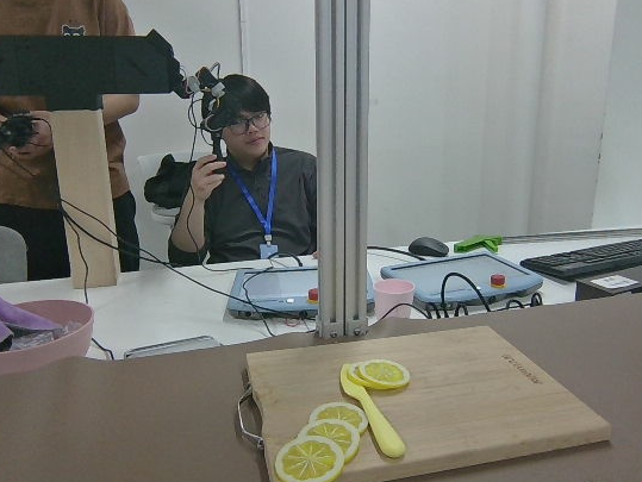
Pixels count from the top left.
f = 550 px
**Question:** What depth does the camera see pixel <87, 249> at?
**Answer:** Roughly 123.9 cm.

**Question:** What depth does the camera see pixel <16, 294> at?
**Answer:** Roughly 122.8 cm.

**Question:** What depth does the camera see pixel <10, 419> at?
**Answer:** Roughly 58.6 cm.

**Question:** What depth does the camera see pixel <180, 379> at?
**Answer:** Roughly 66.0 cm.

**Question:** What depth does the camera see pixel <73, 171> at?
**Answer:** Roughly 119.4 cm.

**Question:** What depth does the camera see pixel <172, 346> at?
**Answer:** Roughly 91.1 cm.

